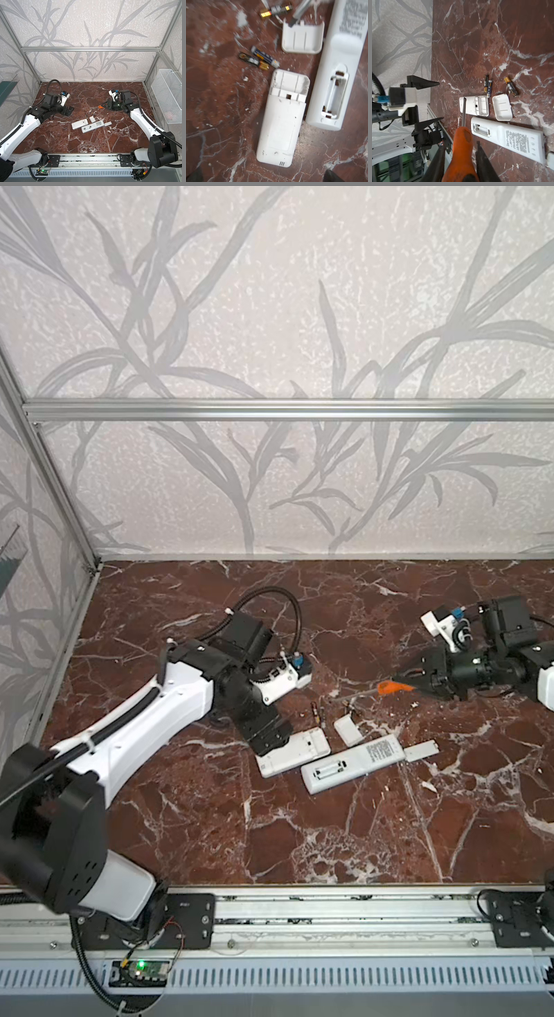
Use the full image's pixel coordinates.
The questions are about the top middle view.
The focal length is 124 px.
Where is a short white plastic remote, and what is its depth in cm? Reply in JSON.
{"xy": [279, 130], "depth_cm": 17.5}
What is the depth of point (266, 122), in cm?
17.4
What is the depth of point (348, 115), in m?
0.19
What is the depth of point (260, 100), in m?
0.19
